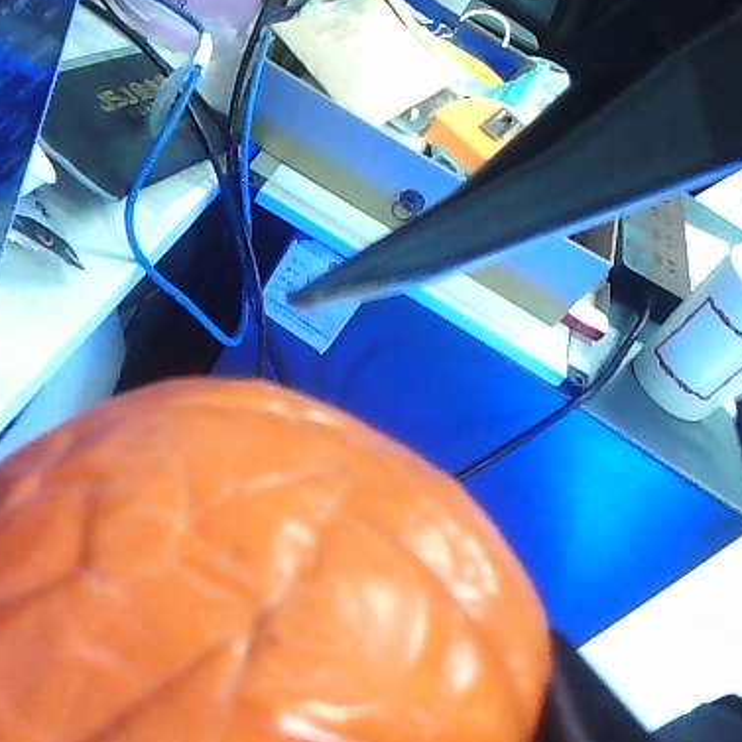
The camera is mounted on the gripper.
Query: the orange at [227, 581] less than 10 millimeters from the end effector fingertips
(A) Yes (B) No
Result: B
